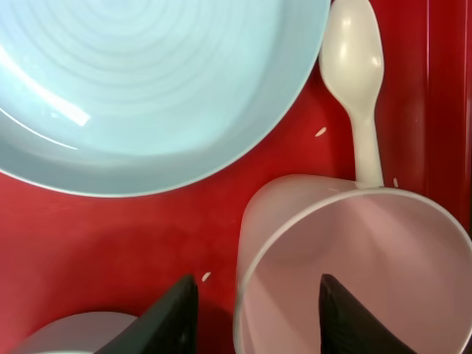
1. Which direction, right or left, would a robot push the pink cup at (375, 236) to get it to the red tray at (56, 255)?
left
2. In terms of the image's left and right, which way does the red tray at (56, 255) go to reach the white spoon at (351, 55)?
right
3. Tell me whether the white spoon at (351, 55) needs to go down or up in the image to reach the red tray at (56, 255).
down
4. Does the gripper undershoot the pink cup at (375, 236) with its fingertips when it advances 90 mm in its pointing direction? Reply YES or NO.
NO
